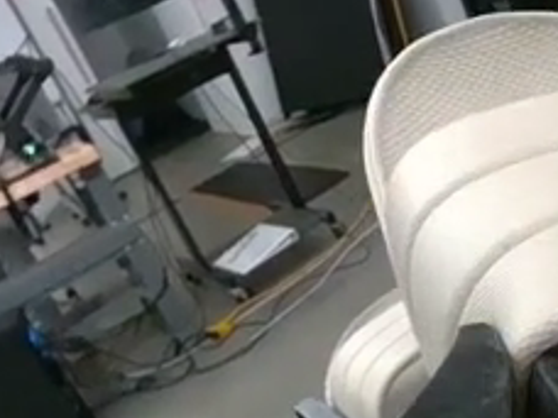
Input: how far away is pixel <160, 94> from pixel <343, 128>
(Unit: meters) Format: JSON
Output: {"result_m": 1.61}
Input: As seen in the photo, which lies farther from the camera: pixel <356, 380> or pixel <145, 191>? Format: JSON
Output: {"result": "pixel <145, 191>"}
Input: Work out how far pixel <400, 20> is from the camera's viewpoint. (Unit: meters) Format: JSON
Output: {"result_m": 4.78}
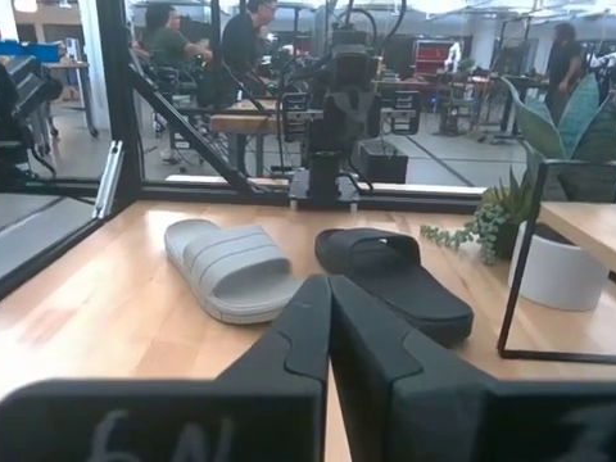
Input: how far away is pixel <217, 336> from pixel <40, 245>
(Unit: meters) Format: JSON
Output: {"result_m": 0.33}
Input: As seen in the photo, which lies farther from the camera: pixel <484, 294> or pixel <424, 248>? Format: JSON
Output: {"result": "pixel <424, 248>"}
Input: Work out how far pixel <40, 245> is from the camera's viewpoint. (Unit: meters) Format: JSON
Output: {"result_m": 0.55}
